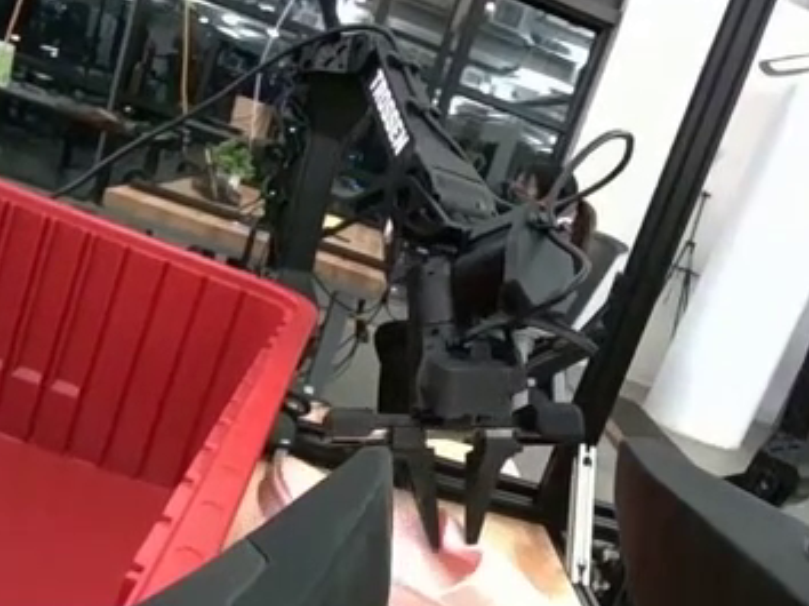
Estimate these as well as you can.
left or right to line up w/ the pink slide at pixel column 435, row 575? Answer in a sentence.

Relative to my fingers, the pink slide at pixel column 435, row 575 is on my left.

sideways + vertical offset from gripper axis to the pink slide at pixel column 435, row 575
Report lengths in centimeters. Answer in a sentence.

In the gripper frame, pointing the fingers straight at the pink slide at pixel column 435, row 575 calls for a shift of 1.8 centimeters left and 27.4 centimeters down.

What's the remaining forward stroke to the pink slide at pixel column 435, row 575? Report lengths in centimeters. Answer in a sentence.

The approach depth from the fingertips to the pink slide at pixel column 435, row 575 is about 34.4 centimeters.

